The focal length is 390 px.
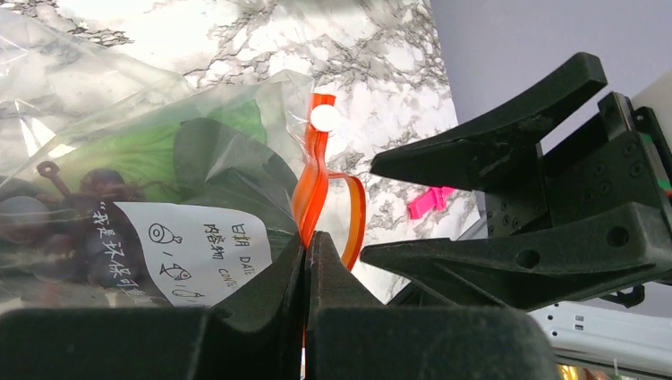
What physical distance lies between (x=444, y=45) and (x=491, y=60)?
0.096m

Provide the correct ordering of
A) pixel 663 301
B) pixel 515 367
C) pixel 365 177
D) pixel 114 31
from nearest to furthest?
pixel 515 367 → pixel 114 31 → pixel 365 177 → pixel 663 301

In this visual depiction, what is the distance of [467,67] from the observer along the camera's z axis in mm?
739

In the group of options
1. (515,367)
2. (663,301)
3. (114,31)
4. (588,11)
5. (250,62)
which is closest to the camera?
(515,367)

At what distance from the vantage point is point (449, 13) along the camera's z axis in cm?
72.4

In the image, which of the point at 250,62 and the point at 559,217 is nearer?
the point at 559,217

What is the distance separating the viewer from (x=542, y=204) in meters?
0.197

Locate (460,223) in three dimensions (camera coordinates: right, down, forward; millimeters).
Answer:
(229, 63, 718)

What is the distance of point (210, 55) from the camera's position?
38.0cm

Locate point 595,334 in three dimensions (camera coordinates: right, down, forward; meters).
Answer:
(0.290, 0.162, 0.434)

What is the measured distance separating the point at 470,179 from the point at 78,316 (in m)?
0.227

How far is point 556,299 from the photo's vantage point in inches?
6.61

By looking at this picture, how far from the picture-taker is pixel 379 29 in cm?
58.8

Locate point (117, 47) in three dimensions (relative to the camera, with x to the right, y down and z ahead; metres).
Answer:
(-0.183, -0.119, 0.319)

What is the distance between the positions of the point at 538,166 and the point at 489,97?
22.77 inches

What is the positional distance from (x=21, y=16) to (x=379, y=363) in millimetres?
363

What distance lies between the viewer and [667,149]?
0.507ft

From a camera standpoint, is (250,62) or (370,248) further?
(250,62)

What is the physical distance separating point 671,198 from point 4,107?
38.0 centimetres

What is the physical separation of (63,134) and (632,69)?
727mm

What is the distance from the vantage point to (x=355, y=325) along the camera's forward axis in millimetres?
33

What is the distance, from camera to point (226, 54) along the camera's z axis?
0.394 metres

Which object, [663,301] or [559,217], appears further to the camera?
[663,301]
